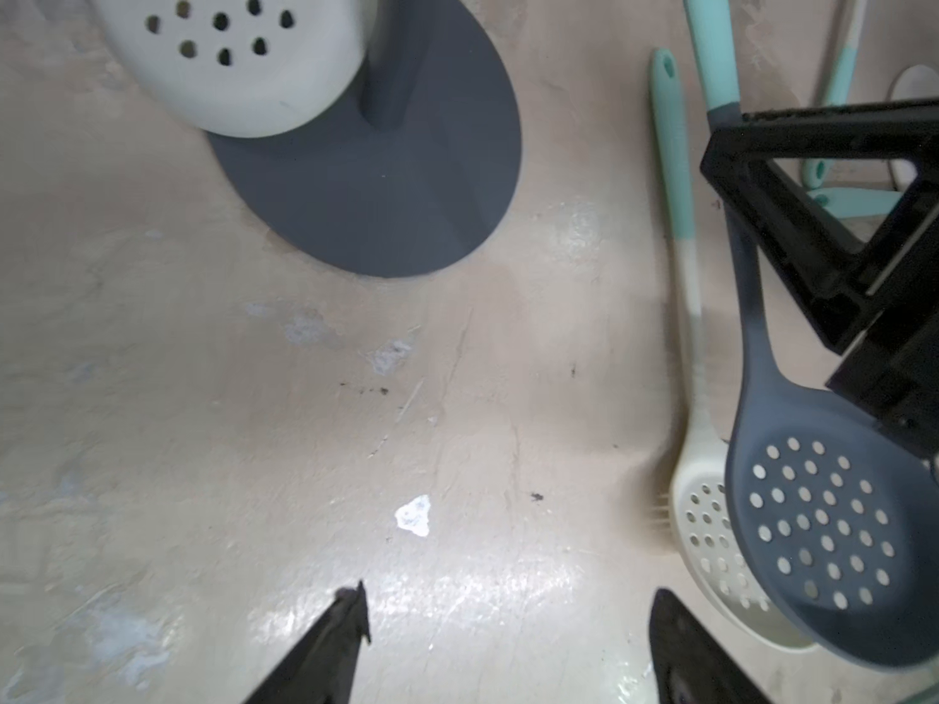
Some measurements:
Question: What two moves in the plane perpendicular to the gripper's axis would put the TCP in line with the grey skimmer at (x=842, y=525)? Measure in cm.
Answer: 13 centimeters right, then 4 centimeters down.

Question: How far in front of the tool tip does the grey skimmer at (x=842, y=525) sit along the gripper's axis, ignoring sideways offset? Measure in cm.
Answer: Approximately 6 centimeters.

